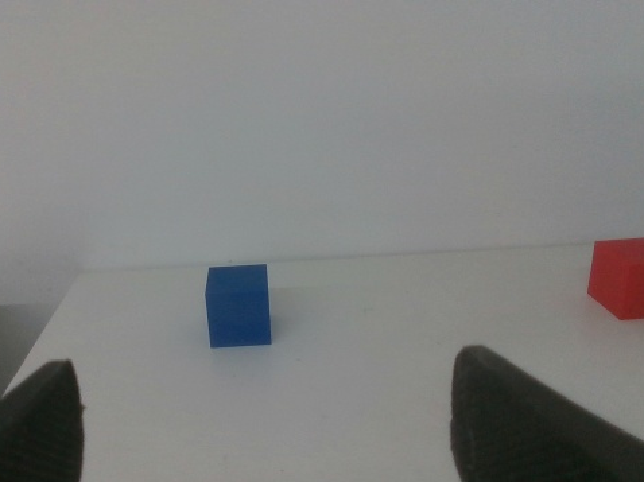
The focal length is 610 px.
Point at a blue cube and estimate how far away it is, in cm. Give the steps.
Location: (240, 306)
Edges: (235, 265), (240, 346)
Span in pixels = √((240 - 235)² + (346 - 265)²) = 81 px
Real span ≈ 6.9 cm
Distance from the camera = focal length × real span / span in pixels = 610 × 6.9 / 81 = 52.0 cm
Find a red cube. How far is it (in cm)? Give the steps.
Location: (636, 278)
Edges: (635, 238), (635, 319)
Span in pixels = 319 - 238 = 81 px
Real span ≈ 6.8 cm
Distance from the camera = focal length × real span / span in pixels = 610 × 6.8 / 81 = 51.2 cm
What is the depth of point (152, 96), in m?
0.596
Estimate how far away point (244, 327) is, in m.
0.502
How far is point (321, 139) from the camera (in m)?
0.611
